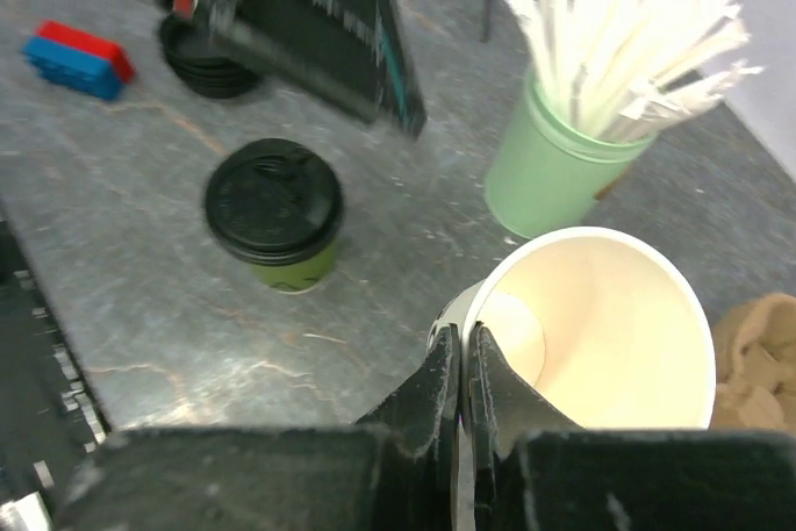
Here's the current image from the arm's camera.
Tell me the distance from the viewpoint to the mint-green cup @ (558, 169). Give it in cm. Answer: 38.4 cm.
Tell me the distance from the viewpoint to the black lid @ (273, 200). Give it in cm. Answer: 32.5 cm.
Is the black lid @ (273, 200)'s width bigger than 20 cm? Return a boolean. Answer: False
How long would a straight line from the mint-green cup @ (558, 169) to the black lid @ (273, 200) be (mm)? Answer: 206 mm.
